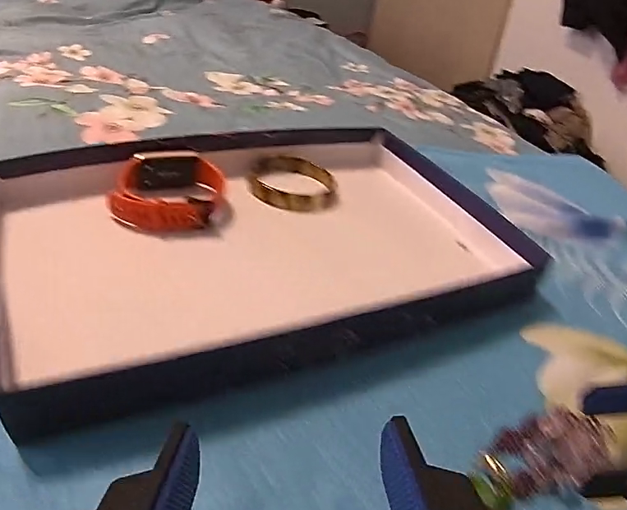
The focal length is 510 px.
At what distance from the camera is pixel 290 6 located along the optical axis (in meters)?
2.359

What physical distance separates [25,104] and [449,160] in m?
0.463

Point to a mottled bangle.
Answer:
[290, 181]

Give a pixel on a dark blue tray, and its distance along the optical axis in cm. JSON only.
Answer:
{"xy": [265, 366], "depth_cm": 19.6}

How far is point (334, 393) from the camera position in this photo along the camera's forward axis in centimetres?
20.9

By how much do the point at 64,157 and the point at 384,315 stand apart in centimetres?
21.6

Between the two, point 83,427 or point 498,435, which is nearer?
point 83,427

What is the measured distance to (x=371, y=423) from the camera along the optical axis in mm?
199

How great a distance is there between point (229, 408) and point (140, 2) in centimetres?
161.0

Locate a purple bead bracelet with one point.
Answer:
(555, 440)

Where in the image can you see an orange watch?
(168,197)

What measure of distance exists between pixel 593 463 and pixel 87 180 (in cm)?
32.3

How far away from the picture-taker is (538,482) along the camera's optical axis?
0.184 meters

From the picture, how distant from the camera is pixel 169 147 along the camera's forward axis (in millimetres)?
319

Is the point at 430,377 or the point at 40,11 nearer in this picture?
the point at 430,377

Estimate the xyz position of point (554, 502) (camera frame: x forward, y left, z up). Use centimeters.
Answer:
(17.8, -10.4, -10.1)

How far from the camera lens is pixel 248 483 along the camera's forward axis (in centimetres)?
16.6

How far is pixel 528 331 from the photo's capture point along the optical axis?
10.62 inches

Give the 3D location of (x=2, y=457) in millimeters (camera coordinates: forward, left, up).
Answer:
(148, 113, -72)

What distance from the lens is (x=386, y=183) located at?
15.27 inches

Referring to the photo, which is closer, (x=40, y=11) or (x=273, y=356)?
(x=273, y=356)
